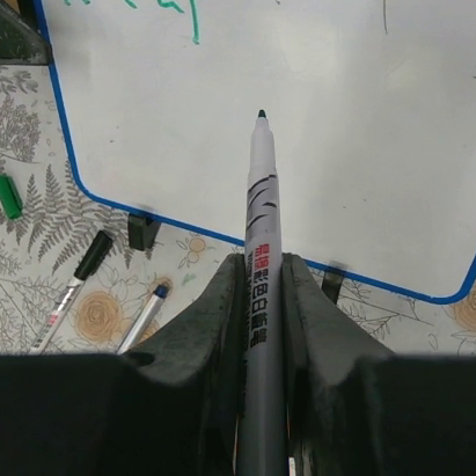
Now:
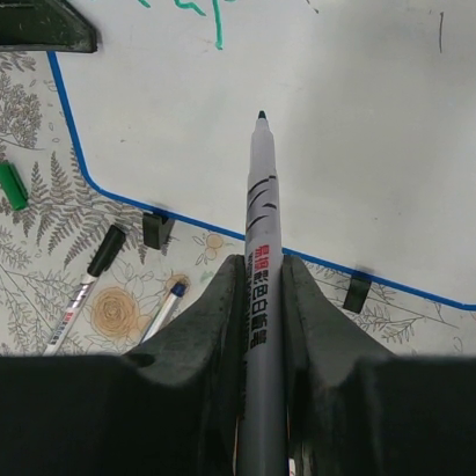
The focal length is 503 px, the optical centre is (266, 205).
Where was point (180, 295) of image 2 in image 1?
[162, 298]
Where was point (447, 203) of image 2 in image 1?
[407, 185]
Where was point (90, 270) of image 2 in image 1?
[77, 274]
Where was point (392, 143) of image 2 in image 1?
[352, 126]
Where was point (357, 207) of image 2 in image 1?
[326, 196]
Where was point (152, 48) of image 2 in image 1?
[138, 47]
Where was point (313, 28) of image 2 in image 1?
[276, 18]
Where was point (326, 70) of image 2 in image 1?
[289, 57]
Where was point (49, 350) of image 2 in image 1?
[32, 354]
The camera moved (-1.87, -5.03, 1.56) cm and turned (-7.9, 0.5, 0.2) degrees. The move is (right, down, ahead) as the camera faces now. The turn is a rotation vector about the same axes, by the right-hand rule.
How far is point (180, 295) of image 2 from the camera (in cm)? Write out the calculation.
In image 1: (162, 298)
Lens distortion: small
Corrected for the turn = (162, 298) rotated by (7.9, -0.5, -0.2) degrees = (159, 228)
Disparity in y = 228 - 295 = -67 px
Pixels from centre = 228 - 205 = 23 px
Depth = (focal length * move down - pixels from centre * move ahead) / disparity = (503 * (-5.03) - 23 * 1.56) / (-67) = (-2530.09 - 35.88) / (-67) = -2565.97 / (-67) = 38.3 cm
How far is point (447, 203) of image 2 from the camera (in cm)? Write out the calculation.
In image 1: (407, 185)
Lens distortion: small
Corrected for the turn = (407, 185) rotated by (7.9, -0.5, -0.2) degrees = (404, 114)
Disparity in y = 114 - 203 = -89 px
Pixels from centre = 114 - 205 = -91 px
Depth = (focal length * move down - pixels from centre * move ahead) / disparity = (503 * (-5.03) - (-91) * 1.56) / (-89) = (-2530.09 - (-141.96)) / (-89) = -2388.13 / (-89) = 26.8 cm
